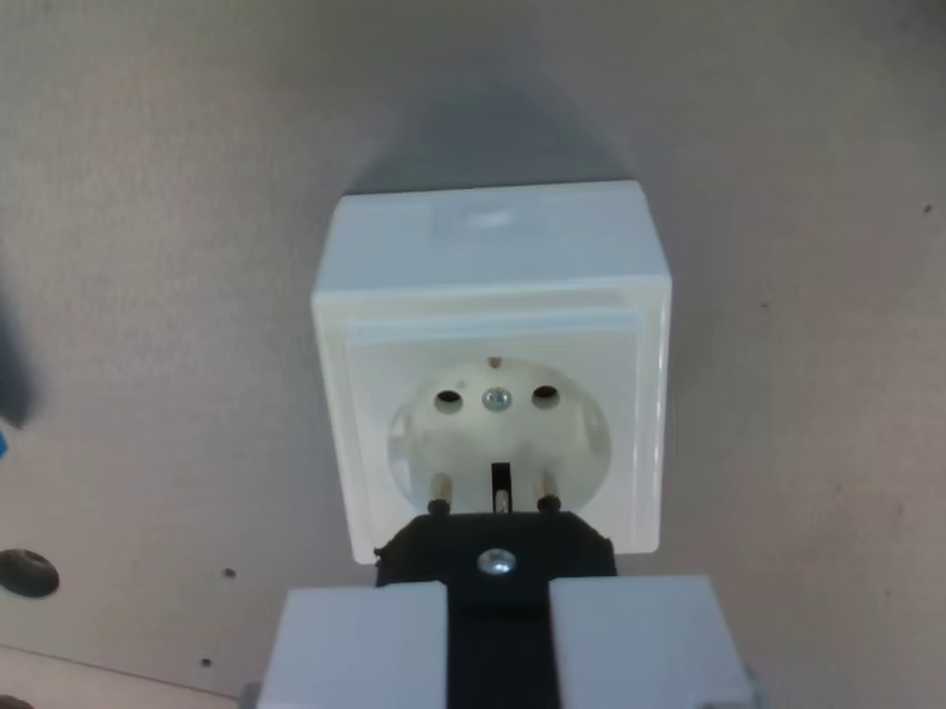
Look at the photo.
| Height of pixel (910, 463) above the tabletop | 0 centimeters |
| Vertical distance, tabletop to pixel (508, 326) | 5 centimeters |
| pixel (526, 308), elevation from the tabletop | 5 centimeters |
